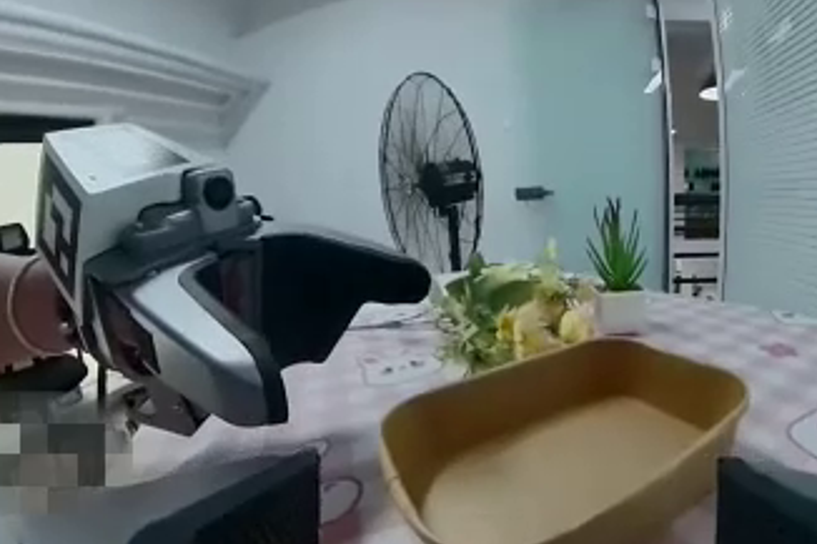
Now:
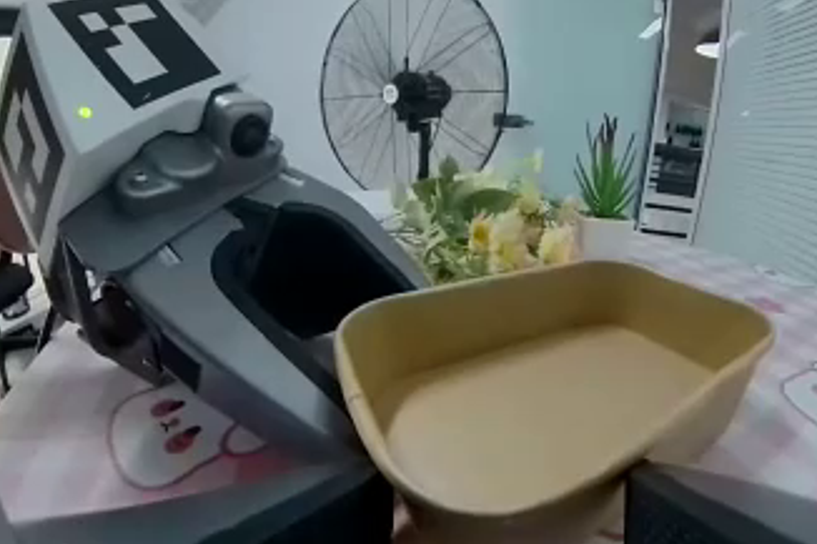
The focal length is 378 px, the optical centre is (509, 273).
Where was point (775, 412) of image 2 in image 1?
[778, 455]
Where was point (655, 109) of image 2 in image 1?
[669, 160]
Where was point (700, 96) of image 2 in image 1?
[711, 138]
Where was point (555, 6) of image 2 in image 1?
[558, 79]
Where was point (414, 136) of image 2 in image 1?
[444, 221]
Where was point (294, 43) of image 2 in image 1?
[322, 143]
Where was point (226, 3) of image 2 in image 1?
[255, 109]
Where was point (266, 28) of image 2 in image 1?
[295, 131]
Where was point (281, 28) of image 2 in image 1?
[309, 130]
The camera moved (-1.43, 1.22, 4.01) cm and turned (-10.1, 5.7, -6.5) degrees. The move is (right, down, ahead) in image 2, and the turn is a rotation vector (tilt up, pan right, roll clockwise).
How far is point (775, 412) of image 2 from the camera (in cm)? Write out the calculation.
Same point in image 1: (778, 455)
Lens distortion: too large to triangulate
Depth by eye ≈ 16.6 cm
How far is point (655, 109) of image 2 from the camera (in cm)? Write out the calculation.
Same point in image 1: (669, 160)
Lens distortion: too large to triangulate
Depth by eye ≈ 200.5 cm
